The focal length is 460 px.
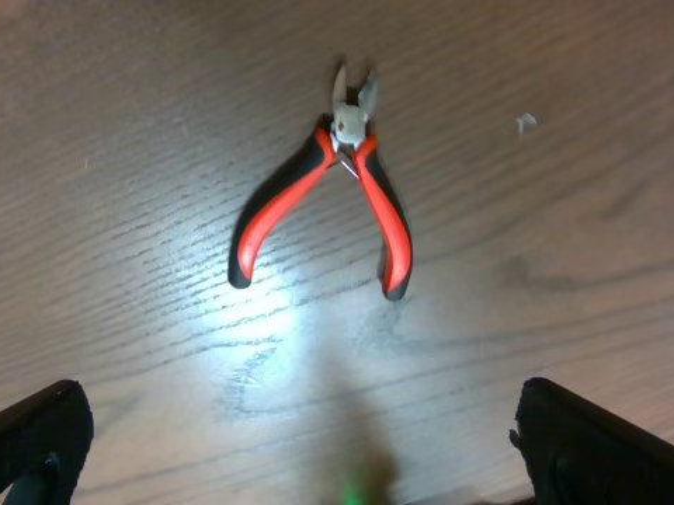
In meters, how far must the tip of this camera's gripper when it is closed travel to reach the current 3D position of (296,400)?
0.17

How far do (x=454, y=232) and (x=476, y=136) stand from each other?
0.05m

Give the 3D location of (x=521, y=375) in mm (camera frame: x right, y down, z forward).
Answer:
(106, 71, 275)

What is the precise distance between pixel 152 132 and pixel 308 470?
0.740 feet

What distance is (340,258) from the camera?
0.22 m

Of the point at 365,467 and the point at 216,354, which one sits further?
the point at 365,467

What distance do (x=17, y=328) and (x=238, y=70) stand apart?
0.17 metres

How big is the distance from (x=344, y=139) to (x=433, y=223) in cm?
6.0

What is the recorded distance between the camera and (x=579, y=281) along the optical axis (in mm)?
248

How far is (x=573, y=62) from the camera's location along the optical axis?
0.20m

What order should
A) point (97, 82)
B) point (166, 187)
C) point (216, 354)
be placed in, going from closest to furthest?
point (97, 82)
point (166, 187)
point (216, 354)

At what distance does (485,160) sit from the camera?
210 mm

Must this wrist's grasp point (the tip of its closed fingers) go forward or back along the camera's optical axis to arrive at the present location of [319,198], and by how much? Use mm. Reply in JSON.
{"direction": "forward", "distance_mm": 112}

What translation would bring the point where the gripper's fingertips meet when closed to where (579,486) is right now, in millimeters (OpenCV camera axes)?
(52, 7, -10)

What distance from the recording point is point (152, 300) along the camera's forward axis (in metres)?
0.22

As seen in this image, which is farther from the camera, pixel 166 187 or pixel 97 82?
pixel 166 187

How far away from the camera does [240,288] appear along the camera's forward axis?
0.21 m

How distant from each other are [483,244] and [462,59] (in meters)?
0.09

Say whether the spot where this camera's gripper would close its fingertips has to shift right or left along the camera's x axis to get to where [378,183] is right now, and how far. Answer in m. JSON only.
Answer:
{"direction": "right", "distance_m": 0.027}

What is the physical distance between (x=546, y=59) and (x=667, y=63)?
53 mm

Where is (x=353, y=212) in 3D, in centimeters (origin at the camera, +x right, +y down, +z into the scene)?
(0.7, -1.8, 21.2)

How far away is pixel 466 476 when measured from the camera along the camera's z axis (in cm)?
31.2

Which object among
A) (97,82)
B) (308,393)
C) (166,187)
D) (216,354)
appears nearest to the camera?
(97,82)

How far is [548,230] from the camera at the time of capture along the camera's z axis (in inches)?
9.10

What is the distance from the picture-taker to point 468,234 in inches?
8.90

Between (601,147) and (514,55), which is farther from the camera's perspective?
(601,147)

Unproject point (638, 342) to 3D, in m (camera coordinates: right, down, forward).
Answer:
(0.171, 0.052, 0.274)
